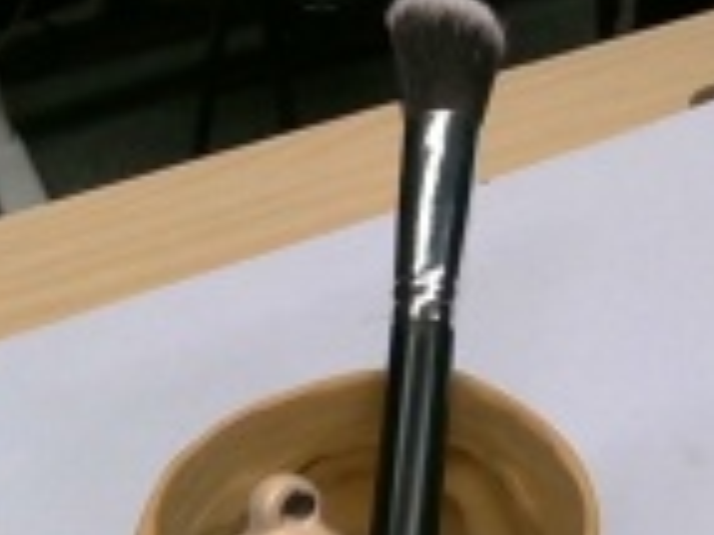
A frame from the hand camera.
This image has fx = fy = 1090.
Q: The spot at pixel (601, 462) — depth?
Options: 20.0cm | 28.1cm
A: 28.1cm
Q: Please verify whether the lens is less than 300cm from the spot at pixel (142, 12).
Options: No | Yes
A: Yes
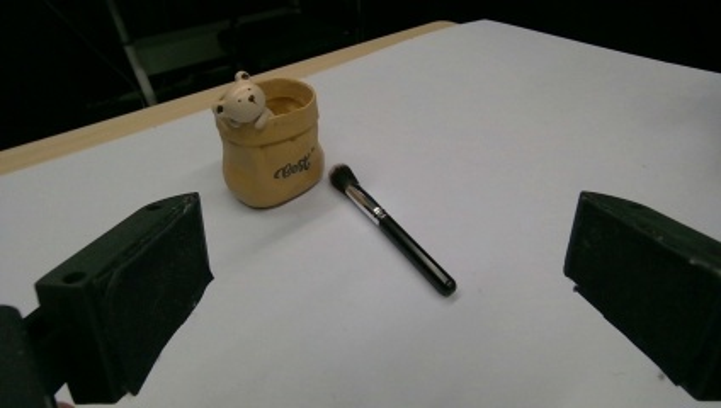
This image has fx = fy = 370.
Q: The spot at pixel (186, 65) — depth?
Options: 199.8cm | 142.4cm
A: 142.4cm
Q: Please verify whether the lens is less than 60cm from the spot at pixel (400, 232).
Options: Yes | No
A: Yes
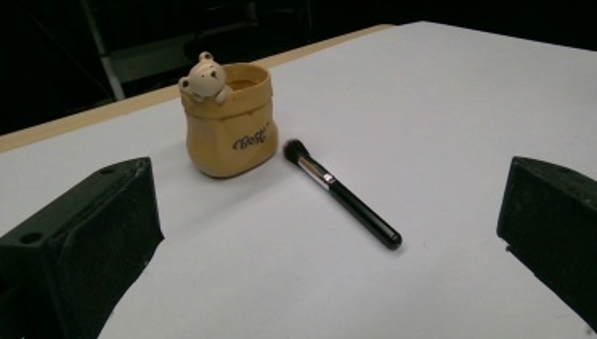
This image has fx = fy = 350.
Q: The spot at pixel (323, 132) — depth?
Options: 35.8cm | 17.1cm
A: 35.8cm
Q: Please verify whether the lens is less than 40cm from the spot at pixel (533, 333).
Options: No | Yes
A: Yes
